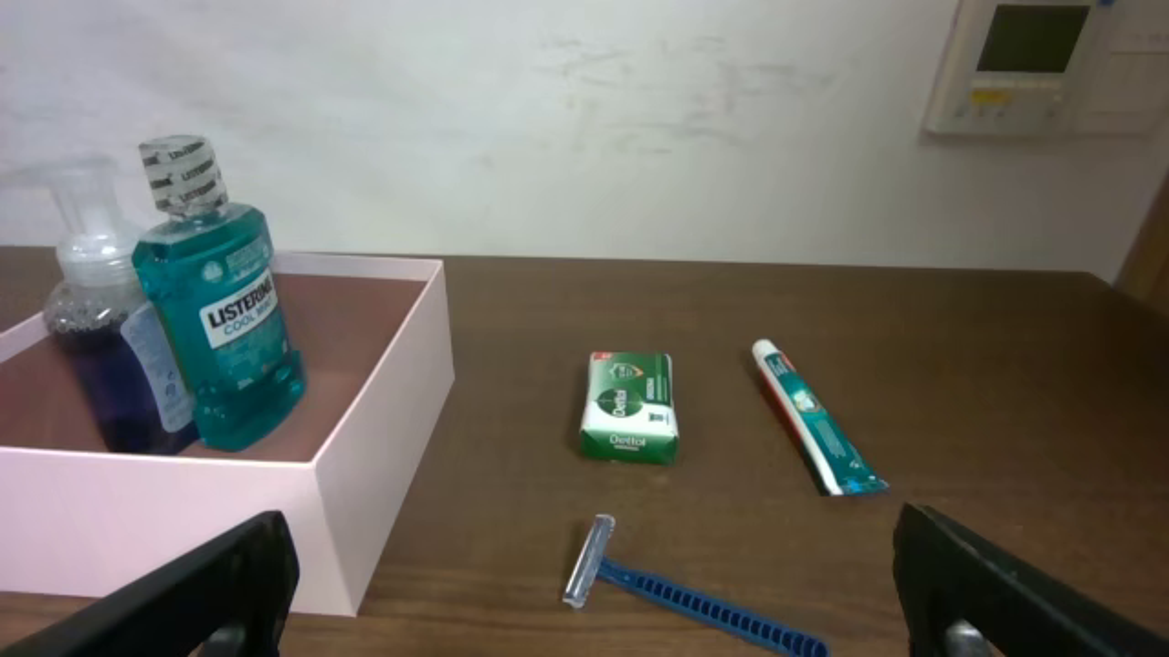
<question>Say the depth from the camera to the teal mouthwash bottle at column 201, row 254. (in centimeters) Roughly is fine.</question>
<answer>Approximately 30 centimeters.</answer>
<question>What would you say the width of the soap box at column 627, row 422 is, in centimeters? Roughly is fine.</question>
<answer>Approximately 5 centimeters.</answer>
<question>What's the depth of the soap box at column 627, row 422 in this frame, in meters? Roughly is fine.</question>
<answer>Approximately 0.35 meters.</answer>
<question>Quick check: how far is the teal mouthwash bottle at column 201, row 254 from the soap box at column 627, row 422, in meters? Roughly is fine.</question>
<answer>Approximately 0.24 meters.</answer>
